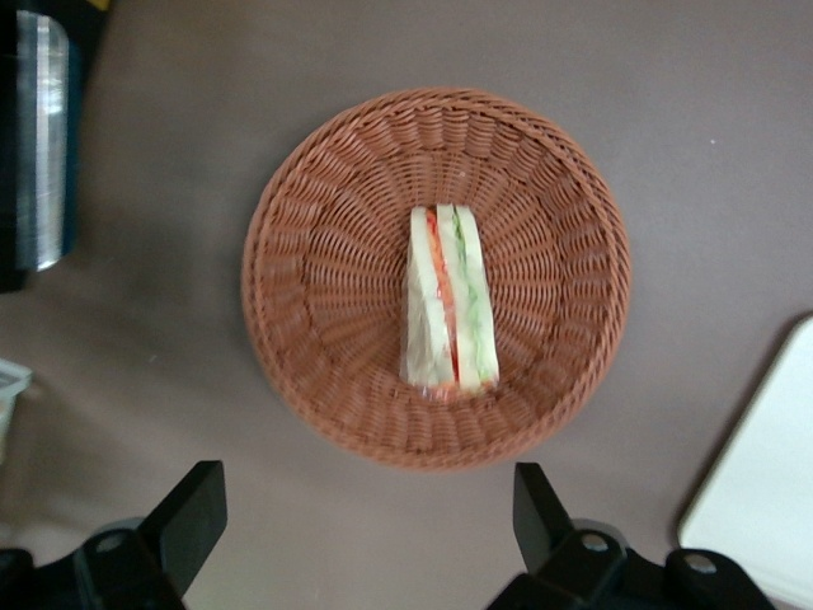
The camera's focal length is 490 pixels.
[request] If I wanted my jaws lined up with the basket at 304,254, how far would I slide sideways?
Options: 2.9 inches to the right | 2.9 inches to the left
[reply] 2.9 inches to the left
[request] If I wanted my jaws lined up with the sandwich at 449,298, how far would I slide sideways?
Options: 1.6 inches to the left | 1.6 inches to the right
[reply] 1.6 inches to the right
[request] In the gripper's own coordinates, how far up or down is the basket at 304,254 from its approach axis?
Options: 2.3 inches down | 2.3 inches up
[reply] 2.3 inches up
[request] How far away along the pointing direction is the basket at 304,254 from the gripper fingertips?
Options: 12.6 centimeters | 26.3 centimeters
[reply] 26.3 centimeters
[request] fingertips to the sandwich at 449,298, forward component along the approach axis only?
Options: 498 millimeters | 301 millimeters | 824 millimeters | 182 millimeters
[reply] 182 millimeters
